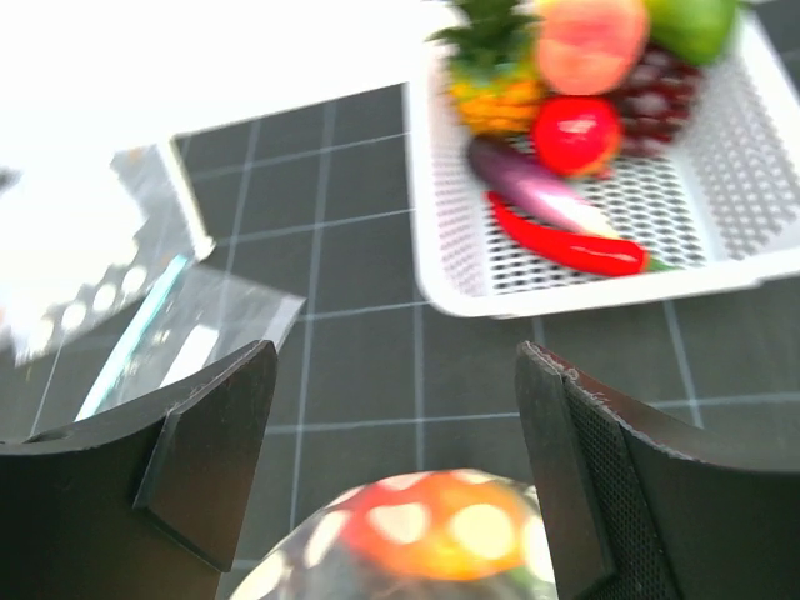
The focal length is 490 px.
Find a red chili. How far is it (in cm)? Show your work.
Position in the image: (569, 244)
Opposite edges: (494, 218), (645, 270)
Span in pixels = sqrt((645 - 494)^2 + (270 - 218)^2) = 160 px
True span: about 13.5 cm
Distance from the camera = focal length * true span / span in pixels = 490 * 13.5 / 160 = 41.3 cm
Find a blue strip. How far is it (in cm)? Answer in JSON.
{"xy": [134, 334], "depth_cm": 52.0}
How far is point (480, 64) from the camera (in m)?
0.416
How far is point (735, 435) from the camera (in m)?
0.342
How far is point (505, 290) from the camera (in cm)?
43.0
